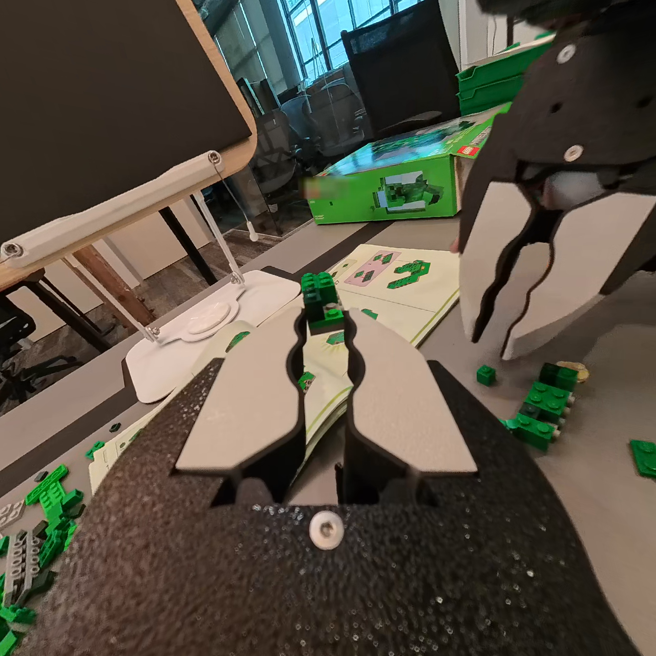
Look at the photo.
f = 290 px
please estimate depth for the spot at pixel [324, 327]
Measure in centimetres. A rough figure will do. 13
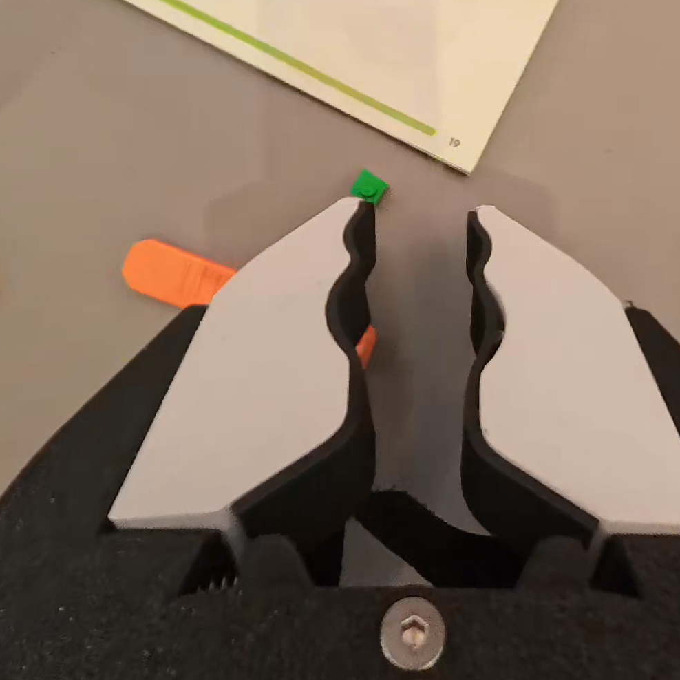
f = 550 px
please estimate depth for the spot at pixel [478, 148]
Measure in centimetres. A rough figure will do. 15
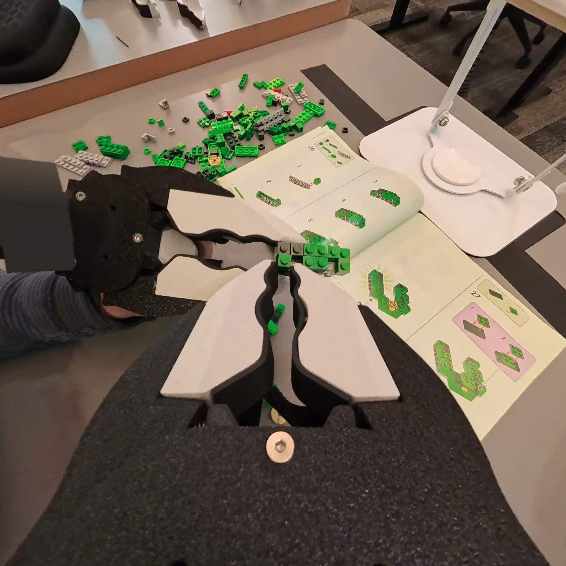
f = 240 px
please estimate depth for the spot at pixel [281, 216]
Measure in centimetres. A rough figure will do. 29
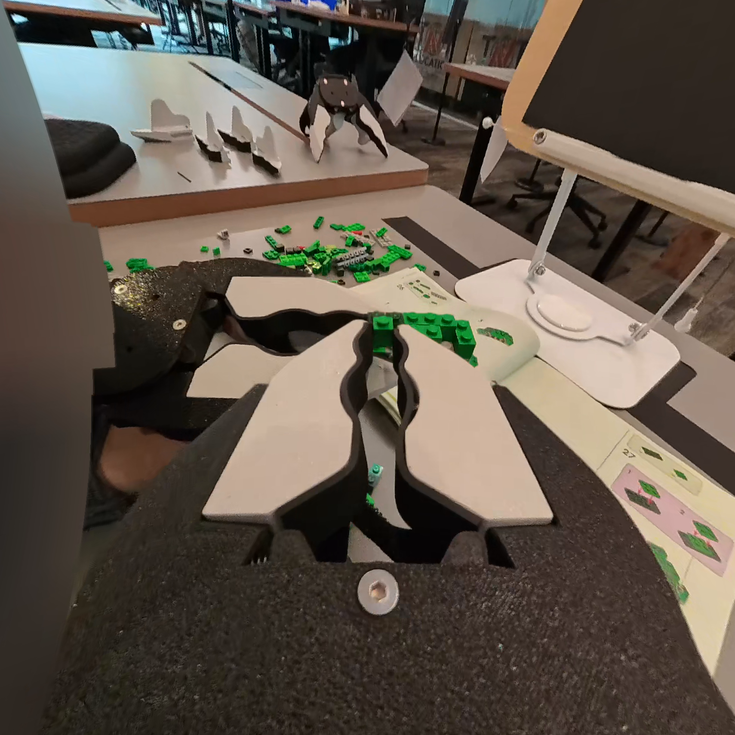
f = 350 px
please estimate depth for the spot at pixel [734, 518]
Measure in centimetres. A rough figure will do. 25
